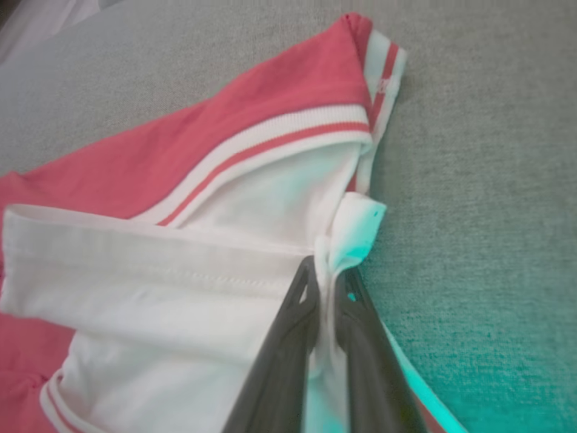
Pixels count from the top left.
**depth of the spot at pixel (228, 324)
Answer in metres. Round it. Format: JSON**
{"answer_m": 0.10}

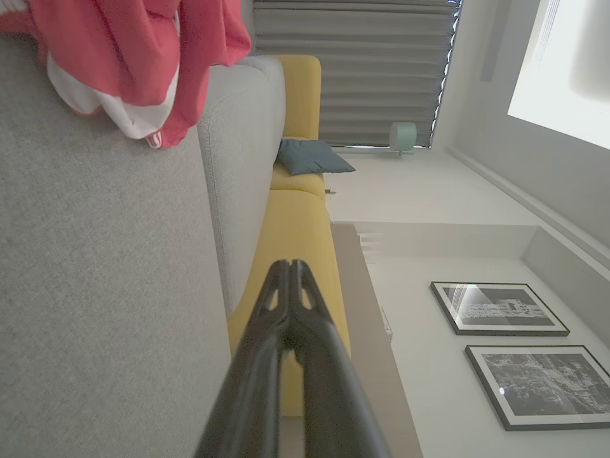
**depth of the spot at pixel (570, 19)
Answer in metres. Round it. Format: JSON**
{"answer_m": 2.42}

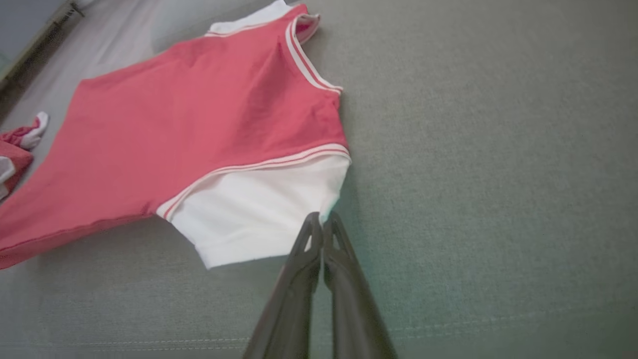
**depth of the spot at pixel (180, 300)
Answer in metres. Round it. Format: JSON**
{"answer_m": 0.22}

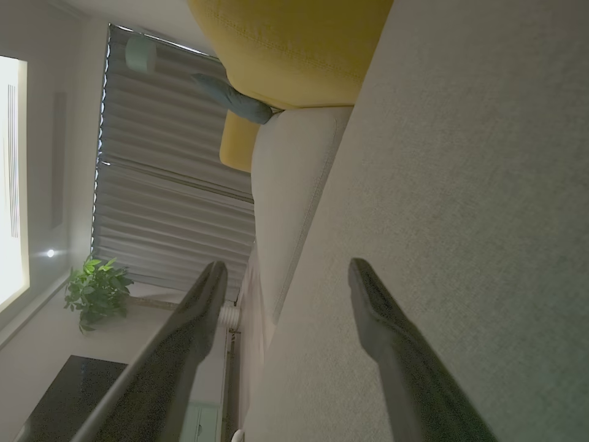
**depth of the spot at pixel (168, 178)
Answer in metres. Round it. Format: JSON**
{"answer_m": 3.79}

